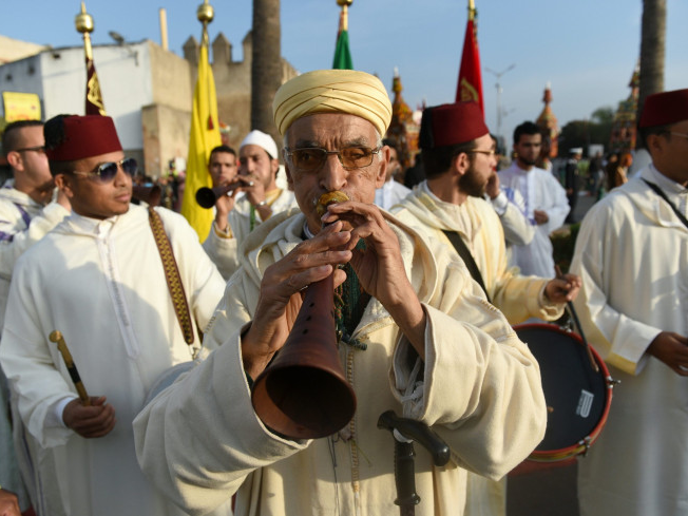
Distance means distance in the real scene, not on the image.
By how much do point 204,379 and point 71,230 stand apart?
189 cm

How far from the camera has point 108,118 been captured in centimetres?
291

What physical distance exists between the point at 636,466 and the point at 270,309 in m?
2.96

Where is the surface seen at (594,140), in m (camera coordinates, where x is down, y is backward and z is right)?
(-15.85, -72.00, 33.89)

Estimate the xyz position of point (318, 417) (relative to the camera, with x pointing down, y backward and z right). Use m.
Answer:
(0.36, -1.18, -0.06)

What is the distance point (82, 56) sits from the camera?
26437 mm

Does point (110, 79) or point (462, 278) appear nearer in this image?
point (462, 278)

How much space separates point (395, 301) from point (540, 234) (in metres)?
5.32

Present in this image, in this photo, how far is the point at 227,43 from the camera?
3180 cm

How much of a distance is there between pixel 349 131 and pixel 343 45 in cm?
531

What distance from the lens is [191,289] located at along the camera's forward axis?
114 inches

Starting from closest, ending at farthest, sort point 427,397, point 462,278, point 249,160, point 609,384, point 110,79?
1. point 427,397
2. point 462,278
3. point 609,384
4. point 249,160
5. point 110,79

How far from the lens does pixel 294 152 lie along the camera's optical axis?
64.3 inches

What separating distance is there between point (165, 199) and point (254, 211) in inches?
439

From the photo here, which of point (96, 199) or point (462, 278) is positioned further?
point (96, 199)

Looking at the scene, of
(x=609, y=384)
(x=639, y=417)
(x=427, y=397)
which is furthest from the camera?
(x=639, y=417)

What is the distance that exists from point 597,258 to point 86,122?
309 cm

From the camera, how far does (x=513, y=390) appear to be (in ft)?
4.54

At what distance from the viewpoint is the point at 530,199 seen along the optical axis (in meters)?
6.74

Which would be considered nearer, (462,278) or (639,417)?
(462,278)

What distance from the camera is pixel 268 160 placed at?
555 cm

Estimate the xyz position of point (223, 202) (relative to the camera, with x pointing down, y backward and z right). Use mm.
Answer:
(-505, -4747, -1092)

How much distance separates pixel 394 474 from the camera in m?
1.62
